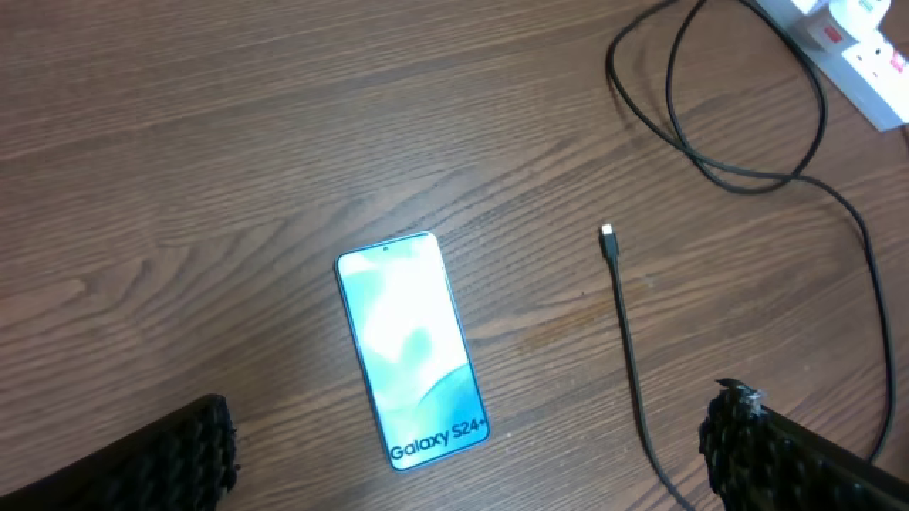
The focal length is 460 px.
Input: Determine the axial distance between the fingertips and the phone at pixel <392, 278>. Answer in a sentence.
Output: The gripper's remaining advance to be level with the phone at pixel <392, 278> is 22.1 centimetres.
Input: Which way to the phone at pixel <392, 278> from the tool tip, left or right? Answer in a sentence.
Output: To reach the phone at pixel <392, 278>, the hand has to go left.
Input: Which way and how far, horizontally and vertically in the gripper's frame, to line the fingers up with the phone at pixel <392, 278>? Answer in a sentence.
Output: Aligning the claw with the phone at pixel <392, 278> in the gripper's frame takes 4.5 centimetres left and 8.9 centimetres down.
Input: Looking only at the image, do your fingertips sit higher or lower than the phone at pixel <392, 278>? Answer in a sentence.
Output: In the image, the fingertips appear lower than the phone at pixel <392, 278>.
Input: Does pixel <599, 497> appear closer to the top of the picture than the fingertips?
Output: No.
